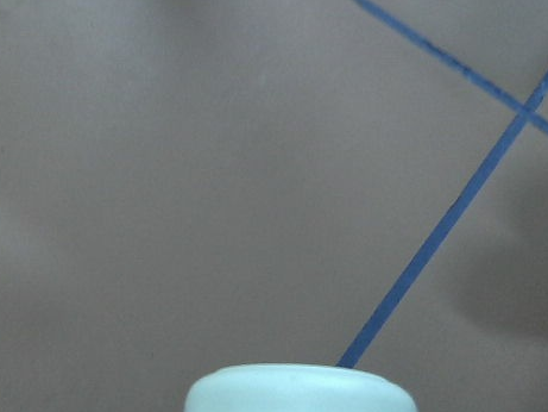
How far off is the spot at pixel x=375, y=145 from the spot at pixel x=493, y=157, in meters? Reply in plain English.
In the real scene, the spot at pixel x=493, y=157 and the spot at pixel x=375, y=145 are separated by 0.091 m, point to point.
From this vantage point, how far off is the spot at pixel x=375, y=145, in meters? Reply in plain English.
The camera is separated from the spot at pixel x=375, y=145 by 0.424 m.
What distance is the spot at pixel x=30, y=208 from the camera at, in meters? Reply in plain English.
The range from the camera to the spot at pixel x=30, y=208 is 0.386 m.
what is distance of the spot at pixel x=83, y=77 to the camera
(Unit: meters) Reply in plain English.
Along the camera's viewing axis, the spot at pixel x=83, y=77 is 0.423 m out.
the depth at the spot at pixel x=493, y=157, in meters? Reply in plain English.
Seen from the camera, the spot at pixel x=493, y=157 lies at a depth of 0.428 m.
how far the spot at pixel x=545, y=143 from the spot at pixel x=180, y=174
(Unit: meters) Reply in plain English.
The spot at pixel x=545, y=143 and the spot at pixel x=180, y=174 are 0.280 m apart.
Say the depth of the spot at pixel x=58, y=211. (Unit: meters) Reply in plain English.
The camera sees the spot at pixel x=58, y=211 at a depth of 0.387 m.
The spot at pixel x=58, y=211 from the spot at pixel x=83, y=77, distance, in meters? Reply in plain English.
Going straight from the spot at pixel x=58, y=211 to the spot at pixel x=83, y=77 covers 0.109 m.
